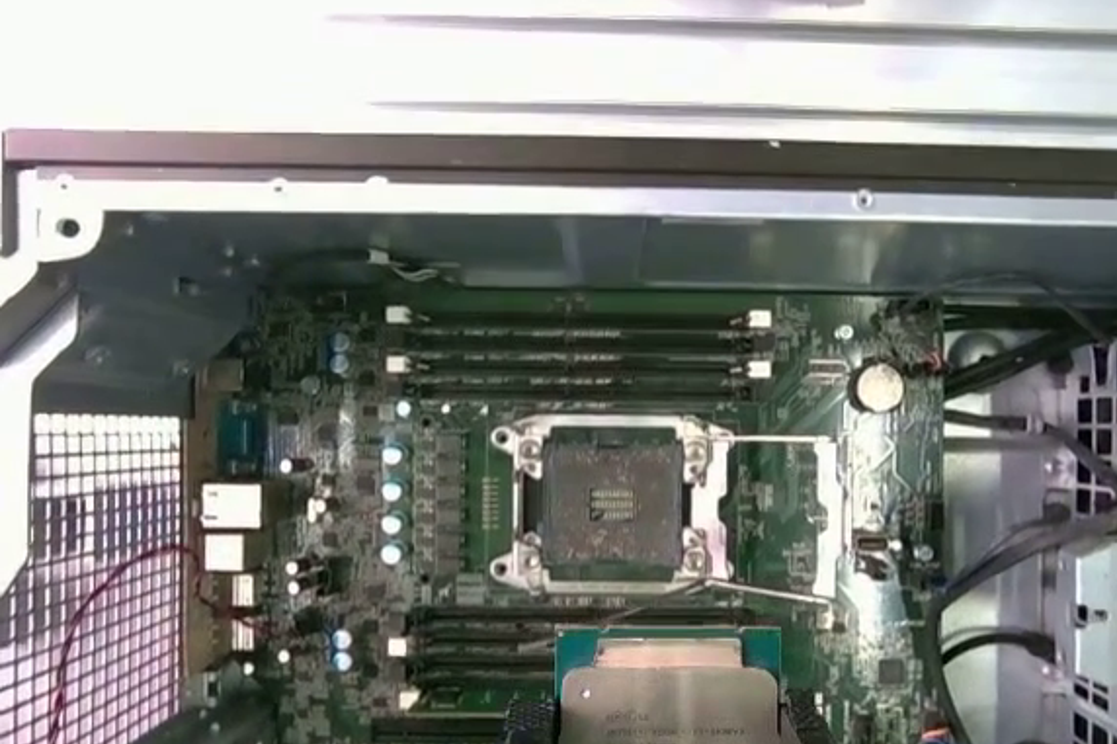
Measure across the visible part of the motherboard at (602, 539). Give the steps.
Actual size ≈ 28.3 cm
Opposite edges: (277, 543), (939, 535)
Size in the image = √((939 - 277)² + (543 - 535)²) = 662 px
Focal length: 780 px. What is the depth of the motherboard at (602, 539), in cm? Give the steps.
Depth = focal length × actual size / size in the image = 780 × 28.3 / 662 = 33.3 cm
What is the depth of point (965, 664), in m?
0.345
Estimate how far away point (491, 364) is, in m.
0.328
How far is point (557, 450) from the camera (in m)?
0.328
